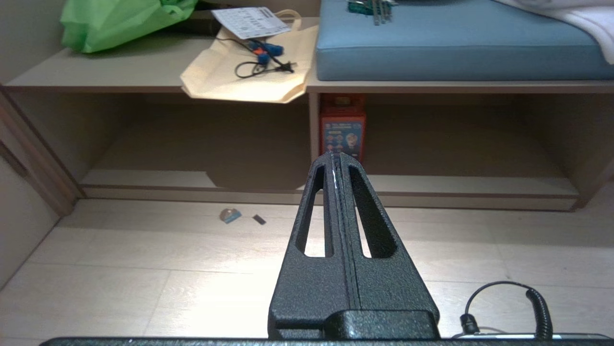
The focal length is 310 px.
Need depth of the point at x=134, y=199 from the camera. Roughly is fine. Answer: Depth: 41 inches.
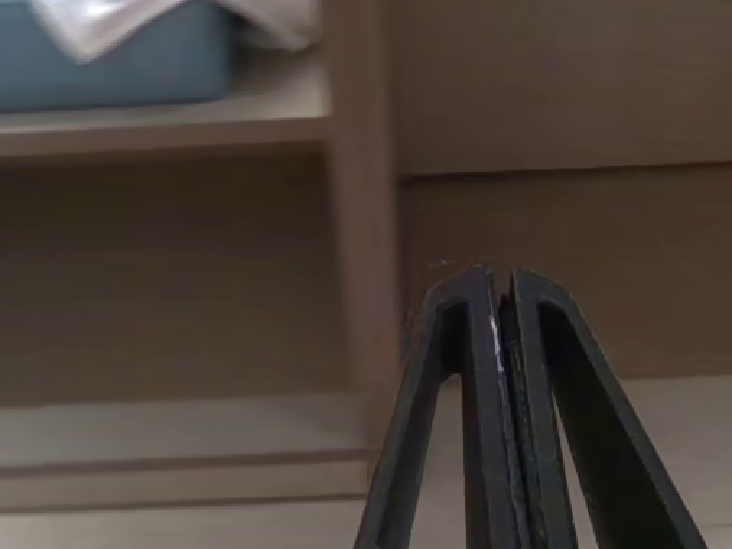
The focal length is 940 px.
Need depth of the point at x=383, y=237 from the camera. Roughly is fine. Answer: Depth: 27 inches.
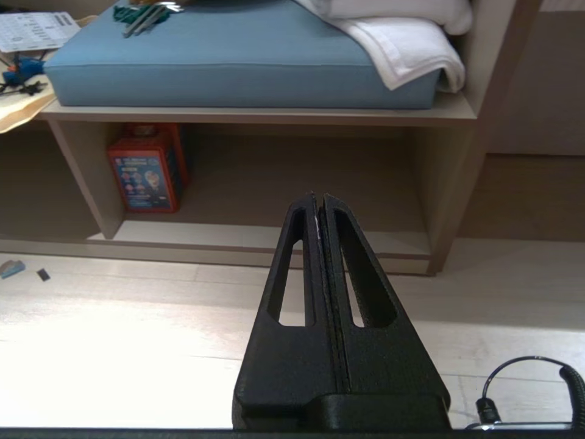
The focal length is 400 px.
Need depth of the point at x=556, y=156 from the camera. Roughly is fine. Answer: Depth: 52 inches.
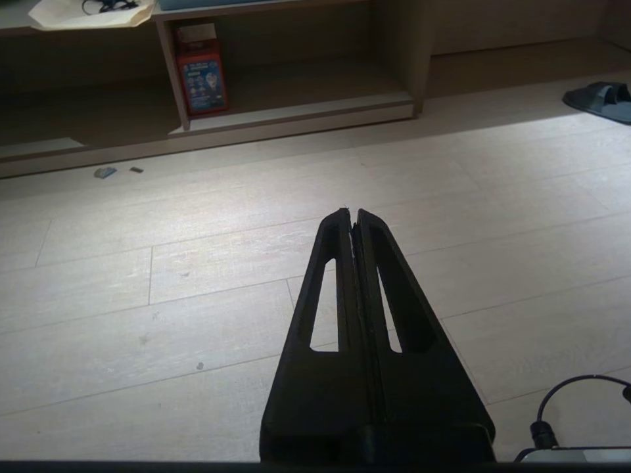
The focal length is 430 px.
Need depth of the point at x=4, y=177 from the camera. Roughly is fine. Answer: Depth: 52 inches.
